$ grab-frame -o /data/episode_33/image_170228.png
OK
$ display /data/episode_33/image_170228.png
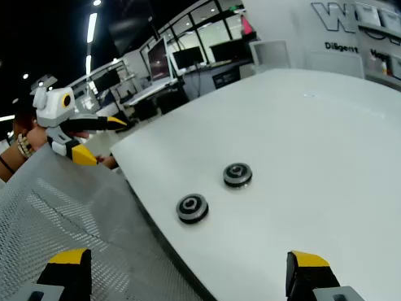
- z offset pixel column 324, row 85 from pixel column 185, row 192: 391 millimeters
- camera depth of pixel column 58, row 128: 233 millimeters
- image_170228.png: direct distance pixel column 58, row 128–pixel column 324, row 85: 1012 millimeters
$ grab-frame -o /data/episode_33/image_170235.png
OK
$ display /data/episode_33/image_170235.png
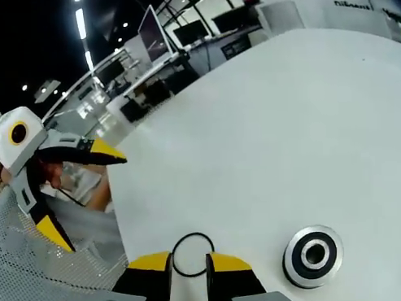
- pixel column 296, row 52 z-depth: 391 millimeters
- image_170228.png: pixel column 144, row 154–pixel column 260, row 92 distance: 516 millimeters
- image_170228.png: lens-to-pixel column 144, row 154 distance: 399 millimeters
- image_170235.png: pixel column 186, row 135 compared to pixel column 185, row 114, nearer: Pixel column 186, row 135
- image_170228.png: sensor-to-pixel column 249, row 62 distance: 2057 millimeters
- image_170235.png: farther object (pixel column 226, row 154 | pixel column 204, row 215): Pixel column 226, row 154
